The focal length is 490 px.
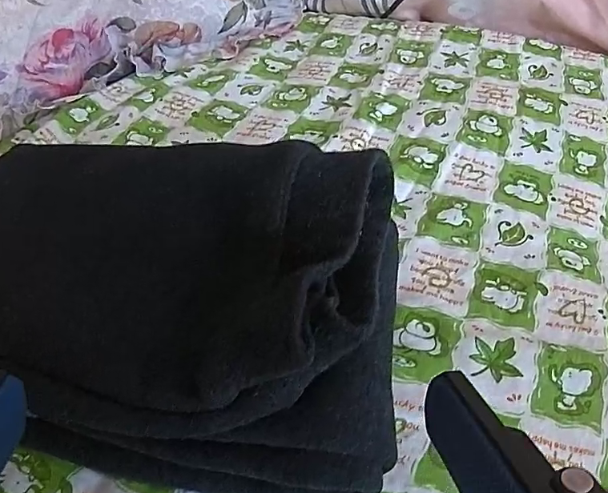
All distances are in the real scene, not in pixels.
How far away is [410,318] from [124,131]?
0.27m

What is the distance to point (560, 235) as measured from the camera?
0.915 feet

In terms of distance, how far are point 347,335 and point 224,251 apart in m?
0.06

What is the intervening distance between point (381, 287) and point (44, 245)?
144 millimetres

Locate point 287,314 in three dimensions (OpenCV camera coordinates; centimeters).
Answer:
(-0.5, 2.0, 14.4)

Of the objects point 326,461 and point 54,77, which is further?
point 54,77

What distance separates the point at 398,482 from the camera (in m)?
0.17

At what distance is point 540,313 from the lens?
0.23 meters

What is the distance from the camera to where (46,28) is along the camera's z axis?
38.5 cm

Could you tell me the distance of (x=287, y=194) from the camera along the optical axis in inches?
7.21

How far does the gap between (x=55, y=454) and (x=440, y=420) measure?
0.15 m

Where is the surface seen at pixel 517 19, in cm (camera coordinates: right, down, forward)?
(21.5, -21.3, 40.9)

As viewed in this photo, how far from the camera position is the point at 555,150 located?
1.068 ft

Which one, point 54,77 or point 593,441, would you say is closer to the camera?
point 593,441

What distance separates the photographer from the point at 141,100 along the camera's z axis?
0.40m

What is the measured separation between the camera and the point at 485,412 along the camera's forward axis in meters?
0.09

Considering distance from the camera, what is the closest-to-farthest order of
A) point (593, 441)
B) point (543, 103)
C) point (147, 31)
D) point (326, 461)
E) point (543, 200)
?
point (326, 461)
point (593, 441)
point (543, 200)
point (543, 103)
point (147, 31)

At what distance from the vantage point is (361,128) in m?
0.35

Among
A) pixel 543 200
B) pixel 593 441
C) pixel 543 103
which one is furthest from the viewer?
pixel 543 103

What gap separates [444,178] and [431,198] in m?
0.02

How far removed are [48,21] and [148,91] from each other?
0.416 feet

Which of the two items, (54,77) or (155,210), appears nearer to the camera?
(155,210)

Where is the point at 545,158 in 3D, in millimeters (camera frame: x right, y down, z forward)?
(177, -61, 323)
